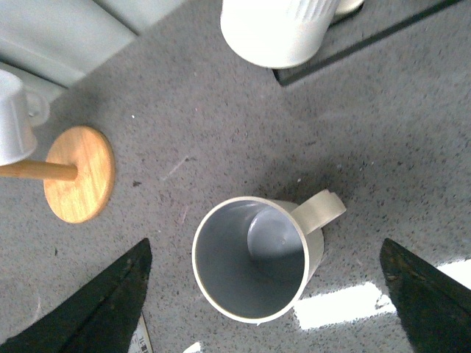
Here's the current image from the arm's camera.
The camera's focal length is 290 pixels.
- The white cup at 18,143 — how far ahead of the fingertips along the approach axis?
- approximately 7.2 in
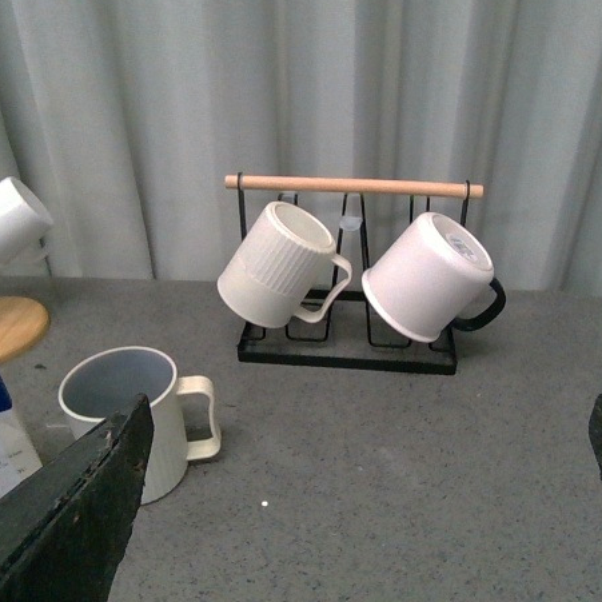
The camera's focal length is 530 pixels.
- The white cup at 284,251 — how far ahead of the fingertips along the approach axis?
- approximately 13.7 in
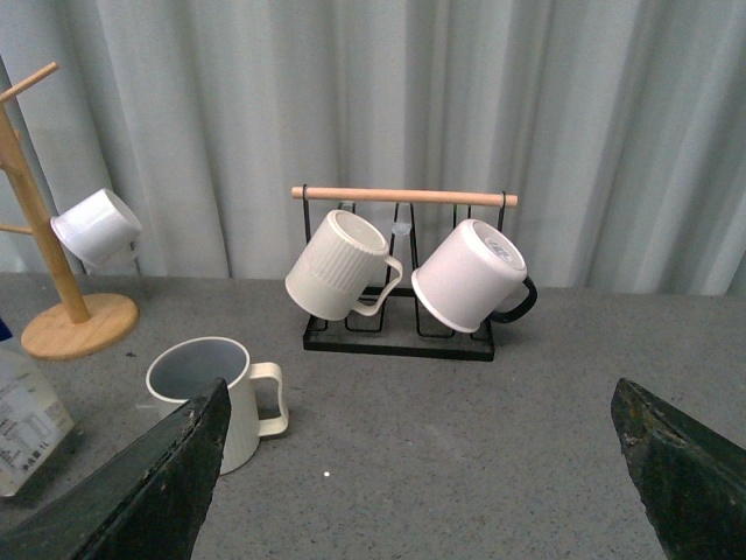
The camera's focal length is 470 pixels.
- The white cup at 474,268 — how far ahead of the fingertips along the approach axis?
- approximately 12.7 in
